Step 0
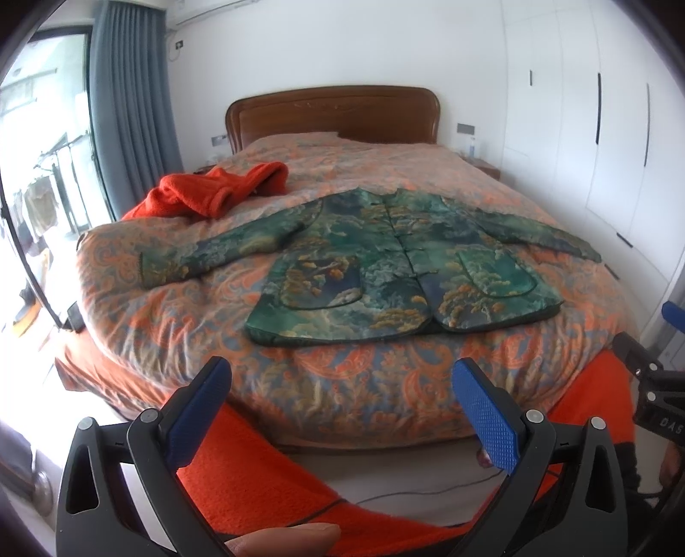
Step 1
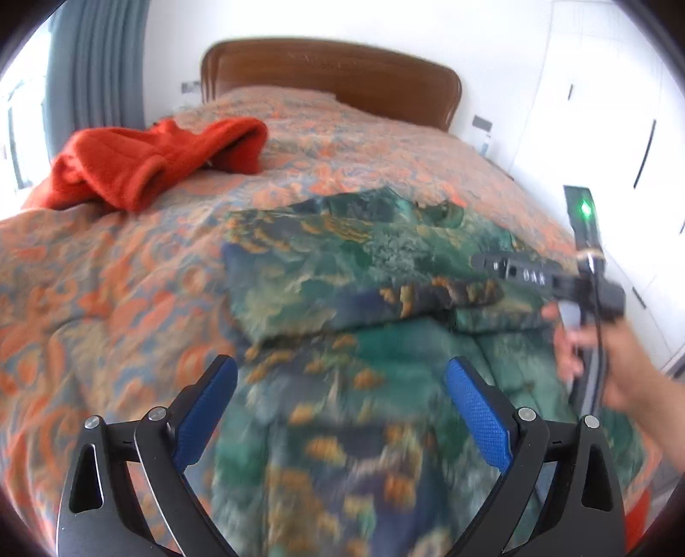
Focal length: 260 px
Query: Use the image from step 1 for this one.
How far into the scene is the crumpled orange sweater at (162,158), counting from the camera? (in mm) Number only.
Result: 359
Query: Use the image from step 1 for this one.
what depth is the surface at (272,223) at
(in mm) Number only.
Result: 337
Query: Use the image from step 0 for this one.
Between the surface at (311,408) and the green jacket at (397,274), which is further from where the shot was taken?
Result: green jacket at (397,274)
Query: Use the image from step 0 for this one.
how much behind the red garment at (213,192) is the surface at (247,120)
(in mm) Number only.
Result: 1051
